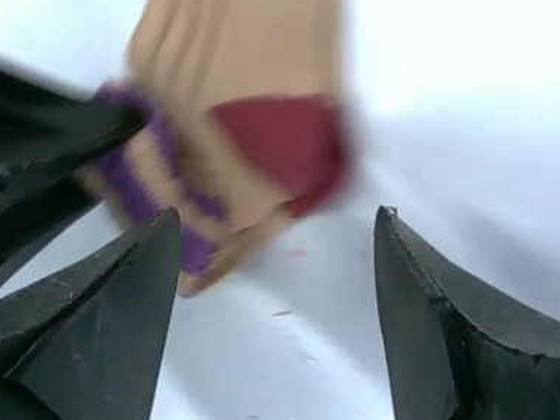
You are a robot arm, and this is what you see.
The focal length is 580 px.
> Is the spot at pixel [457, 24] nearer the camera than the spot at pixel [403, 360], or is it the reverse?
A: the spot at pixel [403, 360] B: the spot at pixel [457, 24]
A
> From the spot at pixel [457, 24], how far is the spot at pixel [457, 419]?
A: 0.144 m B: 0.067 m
A
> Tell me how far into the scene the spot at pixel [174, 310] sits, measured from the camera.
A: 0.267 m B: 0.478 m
A
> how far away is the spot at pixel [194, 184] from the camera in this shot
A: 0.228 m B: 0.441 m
A
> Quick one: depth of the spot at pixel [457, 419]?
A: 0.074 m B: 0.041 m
A
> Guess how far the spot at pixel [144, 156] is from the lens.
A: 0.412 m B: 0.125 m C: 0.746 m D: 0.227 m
D
